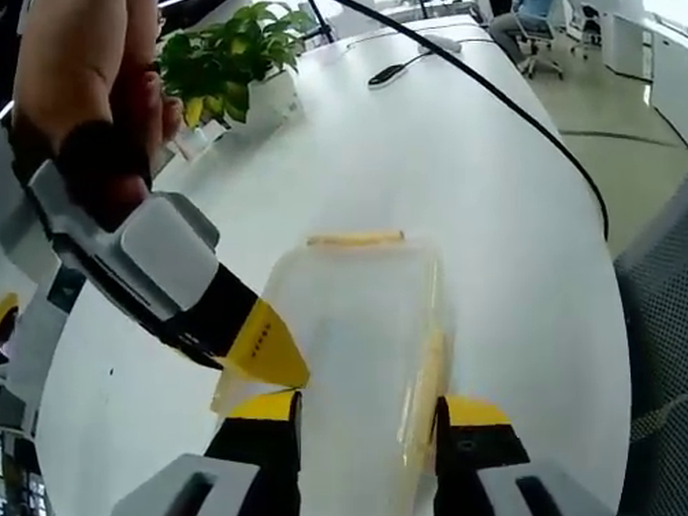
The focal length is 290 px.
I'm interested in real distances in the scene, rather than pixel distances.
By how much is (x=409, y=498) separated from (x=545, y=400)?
105 mm

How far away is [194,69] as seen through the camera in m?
0.427

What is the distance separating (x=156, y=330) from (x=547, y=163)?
1.197 feet

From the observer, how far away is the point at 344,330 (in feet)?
0.734

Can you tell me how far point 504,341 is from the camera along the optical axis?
16.8cm

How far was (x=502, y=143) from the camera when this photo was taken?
0.287m

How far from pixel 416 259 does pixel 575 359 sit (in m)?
0.150

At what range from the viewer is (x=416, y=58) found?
0.604 m

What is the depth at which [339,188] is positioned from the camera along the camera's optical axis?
1.127 feet

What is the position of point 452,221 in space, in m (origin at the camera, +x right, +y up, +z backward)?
(0.097, 0.034, -0.247)

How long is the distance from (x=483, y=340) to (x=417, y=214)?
13.8 centimetres

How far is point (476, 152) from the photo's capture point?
29.1 cm

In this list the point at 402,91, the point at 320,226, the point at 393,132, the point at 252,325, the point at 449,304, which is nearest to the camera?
the point at 252,325

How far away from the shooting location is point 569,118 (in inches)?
53.74

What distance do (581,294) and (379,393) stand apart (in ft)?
0.541

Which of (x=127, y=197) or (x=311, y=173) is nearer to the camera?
(x=127, y=197)

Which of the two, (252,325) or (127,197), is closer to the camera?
(127,197)

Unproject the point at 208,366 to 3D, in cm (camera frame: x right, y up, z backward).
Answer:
(-8.2, -6.3, -15.1)

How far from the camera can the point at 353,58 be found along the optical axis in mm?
841

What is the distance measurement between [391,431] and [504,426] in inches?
4.24

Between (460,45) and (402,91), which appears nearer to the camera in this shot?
(402,91)

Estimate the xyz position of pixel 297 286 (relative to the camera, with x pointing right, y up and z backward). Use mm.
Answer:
(-44, -27, -272)

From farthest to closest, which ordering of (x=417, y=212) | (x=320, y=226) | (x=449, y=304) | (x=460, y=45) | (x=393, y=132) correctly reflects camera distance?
(x=460, y=45), (x=393, y=132), (x=320, y=226), (x=417, y=212), (x=449, y=304)
